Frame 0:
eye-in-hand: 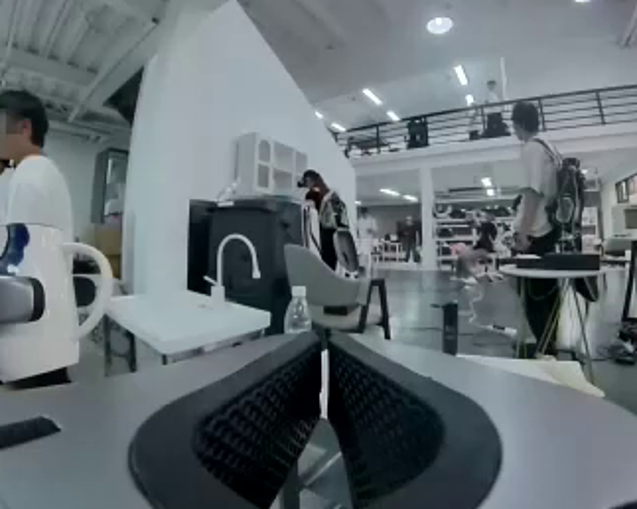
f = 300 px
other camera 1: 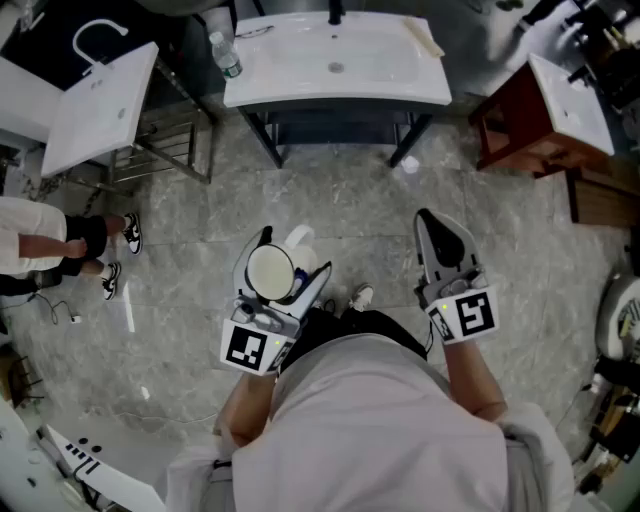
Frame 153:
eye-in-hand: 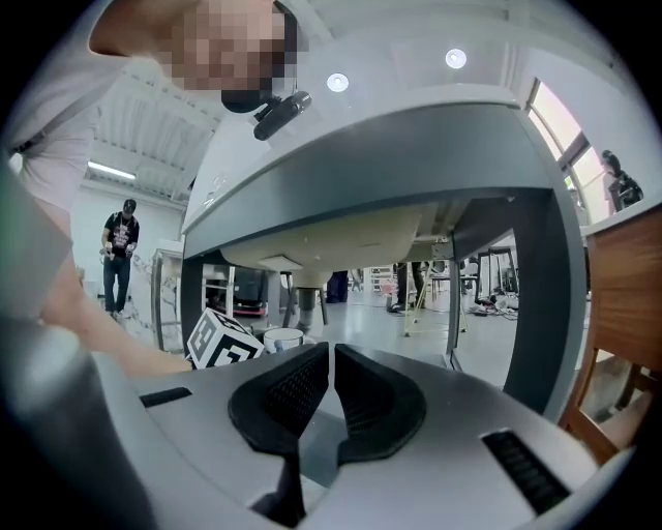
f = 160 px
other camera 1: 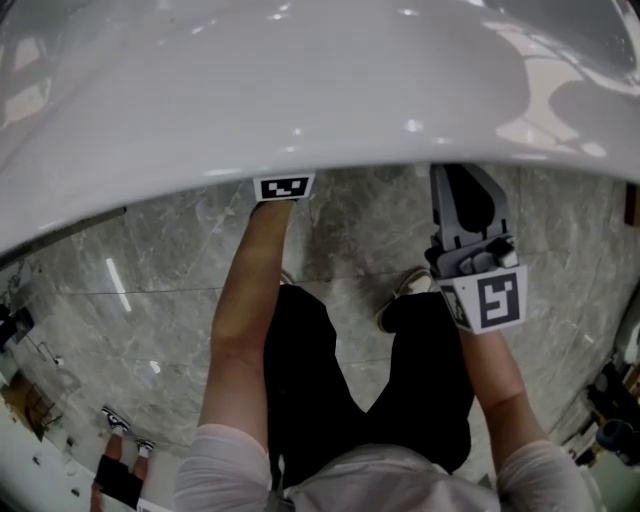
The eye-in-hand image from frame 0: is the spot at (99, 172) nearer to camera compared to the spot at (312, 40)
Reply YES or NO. YES
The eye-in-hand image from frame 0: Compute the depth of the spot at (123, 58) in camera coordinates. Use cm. Roughly 196 centimeters
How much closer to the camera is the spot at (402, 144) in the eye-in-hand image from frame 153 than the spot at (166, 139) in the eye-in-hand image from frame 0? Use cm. 144 centimeters
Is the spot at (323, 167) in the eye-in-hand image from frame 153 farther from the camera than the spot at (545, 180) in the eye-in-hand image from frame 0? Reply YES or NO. NO
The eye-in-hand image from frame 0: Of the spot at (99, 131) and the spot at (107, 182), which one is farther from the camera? The spot at (99, 131)
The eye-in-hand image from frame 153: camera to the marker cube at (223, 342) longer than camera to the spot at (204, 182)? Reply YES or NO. NO
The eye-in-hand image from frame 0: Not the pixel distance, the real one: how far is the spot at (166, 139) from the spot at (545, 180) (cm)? Roughly 223 centimeters
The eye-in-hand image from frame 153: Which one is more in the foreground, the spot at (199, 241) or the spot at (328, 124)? The spot at (328, 124)
